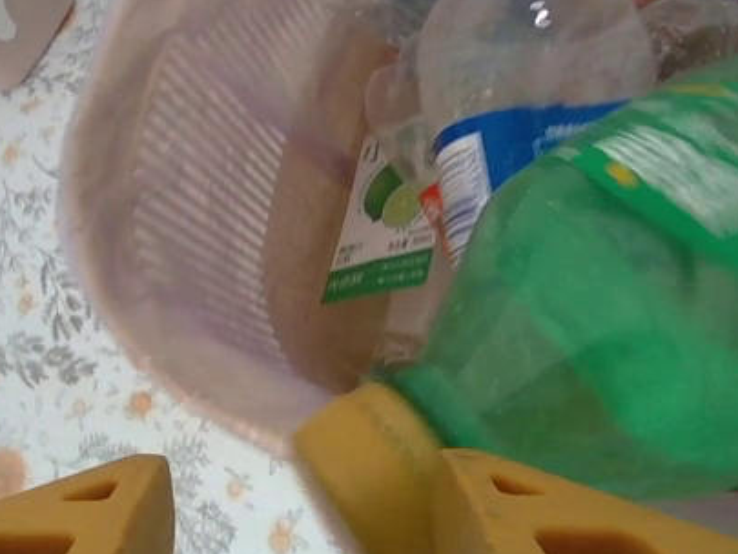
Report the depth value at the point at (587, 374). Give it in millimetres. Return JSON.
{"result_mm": 99}

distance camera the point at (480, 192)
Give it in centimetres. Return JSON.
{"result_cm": 17.1}

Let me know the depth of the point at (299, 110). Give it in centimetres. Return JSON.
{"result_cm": 28.0}

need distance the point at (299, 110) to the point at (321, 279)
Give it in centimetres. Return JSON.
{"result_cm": 6.8}

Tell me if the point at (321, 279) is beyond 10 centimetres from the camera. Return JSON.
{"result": true}

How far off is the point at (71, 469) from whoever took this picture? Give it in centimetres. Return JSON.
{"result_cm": 48.2}

